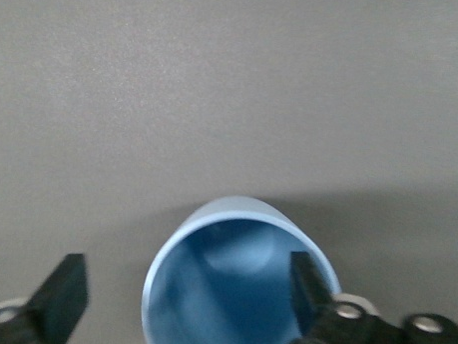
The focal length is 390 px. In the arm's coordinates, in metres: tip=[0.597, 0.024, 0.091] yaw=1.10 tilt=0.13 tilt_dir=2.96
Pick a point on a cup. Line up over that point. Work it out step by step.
Cup: at (216, 295)
Going straight down, the gripper lands at: (199, 245)
Gap right in the image ~ 0.010 m
Gap up in the image ~ -0.020 m
Image right, in the arm's axes = (cos(yaw), sin(yaw)) = (cos(1.10), sin(1.10)) = (0.454, 0.891)
Image up, in the arm's axes = (-sin(yaw), cos(yaw)) = (-0.891, 0.454)
Move = gap right * image right + gap up * image up = 0.010 * (0.454, 0.891) + (-0.020) * (-0.891, 0.454) = (0.022, 0.000) m
Target = tip + move = (0.597, 0.024) + (0.022, 0.000) = (0.619, 0.024) m
Distance to move = sqrt(0.022**2 + 0.000**2) = 0.022 m
Lined up to begin with (within 0.02 m)? 0.022 >= 0.02, so no
